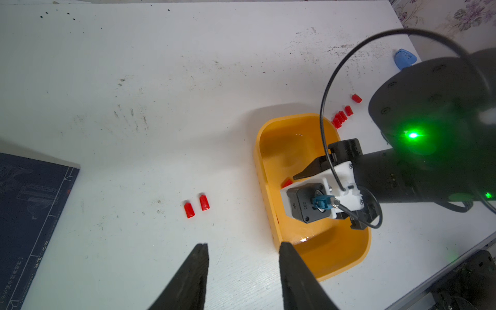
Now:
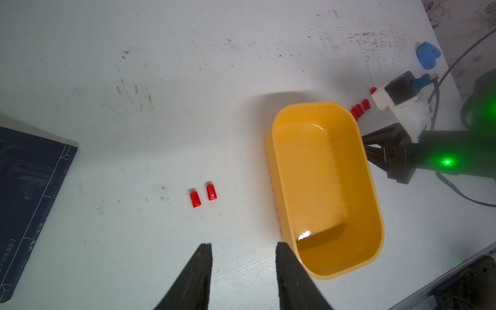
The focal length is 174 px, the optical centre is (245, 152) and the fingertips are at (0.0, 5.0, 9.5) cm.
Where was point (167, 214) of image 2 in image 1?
[163, 226]
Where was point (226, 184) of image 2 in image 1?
[218, 194]
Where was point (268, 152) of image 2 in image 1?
[256, 162]
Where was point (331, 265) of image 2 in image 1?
[323, 267]
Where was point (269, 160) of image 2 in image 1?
[257, 169]
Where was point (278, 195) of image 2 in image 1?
[267, 203]
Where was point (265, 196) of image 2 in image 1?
[256, 204]
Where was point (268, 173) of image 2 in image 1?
[258, 182]
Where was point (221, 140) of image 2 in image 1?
[211, 154]
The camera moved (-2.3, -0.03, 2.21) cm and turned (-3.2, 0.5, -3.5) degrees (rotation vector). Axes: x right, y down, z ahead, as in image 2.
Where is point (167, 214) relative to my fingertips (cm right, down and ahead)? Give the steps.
Same point in image 1: (163, 226)
Lens distortion: small
Corrected for the turn = (163, 226) rotated by (3.2, -0.5, 3.5) degrees = (159, 210)
Shift in x = 159 - 167 = -8 px, too small to triangulate
Depth ≈ 26.7 cm
Right of the camera ≈ -12.0 cm
Down from the camera ≈ 8.9 cm
Offset = (right, down, depth) - fingertips = (-12.0, 8.9, 26.7) - (0.0, 5.0, 9.5) = (-12.0, 3.9, 17.2) cm
Between the fingers? no
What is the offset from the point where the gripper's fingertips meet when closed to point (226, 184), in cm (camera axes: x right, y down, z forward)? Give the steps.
Same point in image 1: (218, 194)
Lens distortion: small
Corrected for the turn = (218, 194) rotated by (3.2, -0.5, 3.5) degrees = (215, 182)
Shift in x = 215 - 226 = -11 px
Pixels from centre = 215 - 245 = -30 px
Depth = (focal length × move right - pixels from centre × move ahead) / shift = (174 × (-2.3) - (-30) × 2.21) / (-11) = (-400.2 - (-66.3)) / (-11) = -333.9 / (-11) = 30.4 cm
Right of the camera ≈ -3.2 cm
Down from the camera ≈ 5.1 cm
Offset = (right, down, depth) - fingertips = (-3.2, 5.1, 30.4) - (0.0, 5.0, 9.5) = (-3.2, 0.1, 20.9) cm
Between the fingers? no
